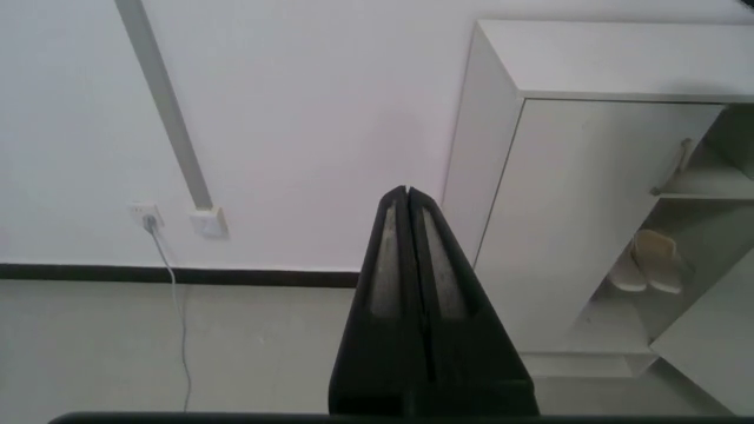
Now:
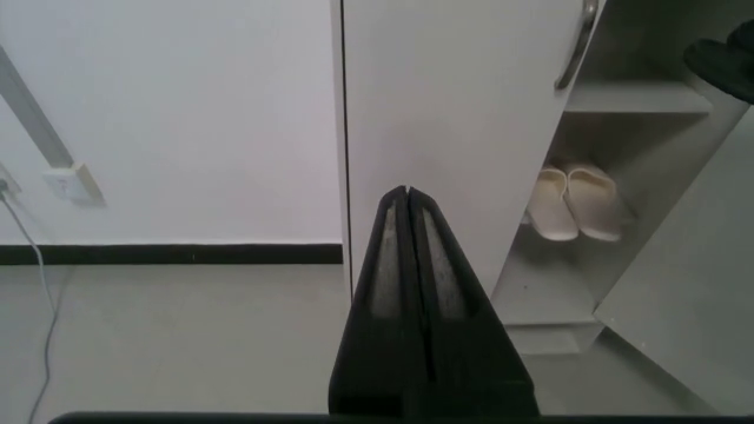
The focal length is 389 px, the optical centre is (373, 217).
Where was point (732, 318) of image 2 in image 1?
out of view
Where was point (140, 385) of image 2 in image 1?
[266, 392]
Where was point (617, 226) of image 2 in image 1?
[679, 281]
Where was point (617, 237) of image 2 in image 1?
[679, 290]
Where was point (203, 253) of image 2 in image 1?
[303, 278]
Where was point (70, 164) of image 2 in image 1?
[210, 207]
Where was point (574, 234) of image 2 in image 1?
[643, 287]
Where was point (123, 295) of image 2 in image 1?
[237, 312]
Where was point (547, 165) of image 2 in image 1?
hidden
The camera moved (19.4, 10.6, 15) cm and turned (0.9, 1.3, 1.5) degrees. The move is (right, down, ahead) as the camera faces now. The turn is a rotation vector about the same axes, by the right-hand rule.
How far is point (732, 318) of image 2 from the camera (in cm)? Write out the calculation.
Match in image 1: out of view, so can't triangulate
Depth by eye ≈ 53.9 cm
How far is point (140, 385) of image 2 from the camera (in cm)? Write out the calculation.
Match in image 1: (266, 392)
Lens distortion: small
With the camera's turn undone = (266, 392) rotated by (-0.9, -1.3, -1.5) degrees = (260, 403)
Shift in x = 260 - 140 = 120 px
Pixels from centre = 260 - 373 = -113 px
Depth = (focal length * move right - pixels from centre * move ahead) / shift = (389 * 19.4 - (-113) * 15) / 120 = (7546.6 - (-1695)) / 120 = 9241.6 / 120 = 77.0 cm
